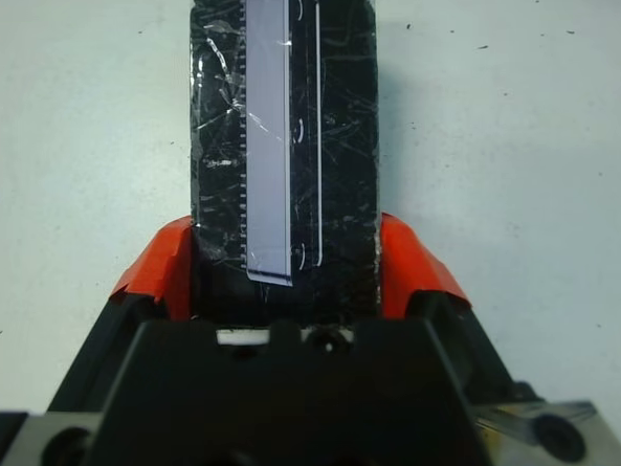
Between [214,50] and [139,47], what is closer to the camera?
[214,50]

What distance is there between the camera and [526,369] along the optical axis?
0.444 ft

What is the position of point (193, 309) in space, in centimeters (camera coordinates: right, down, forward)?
(-3.9, 2.5, 10.0)

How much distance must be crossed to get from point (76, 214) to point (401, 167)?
0.503 ft

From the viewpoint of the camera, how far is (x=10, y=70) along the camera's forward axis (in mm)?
152

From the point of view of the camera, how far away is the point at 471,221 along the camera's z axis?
0.144 m

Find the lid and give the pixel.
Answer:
[285, 113]

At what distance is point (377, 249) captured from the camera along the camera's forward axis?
0.103 metres

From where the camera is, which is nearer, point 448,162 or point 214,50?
point 214,50

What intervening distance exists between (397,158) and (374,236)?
5.9 cm

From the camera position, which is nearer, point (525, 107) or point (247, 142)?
point (247, 142)

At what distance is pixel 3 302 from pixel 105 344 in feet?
0.407

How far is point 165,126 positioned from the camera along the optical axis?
150mm

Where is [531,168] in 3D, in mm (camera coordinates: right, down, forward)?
(96, -28, 147)

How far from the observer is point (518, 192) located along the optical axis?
146mm

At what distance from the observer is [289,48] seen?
10.5 centimetres

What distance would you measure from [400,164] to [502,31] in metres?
0.076

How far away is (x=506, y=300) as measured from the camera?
0.459 feet
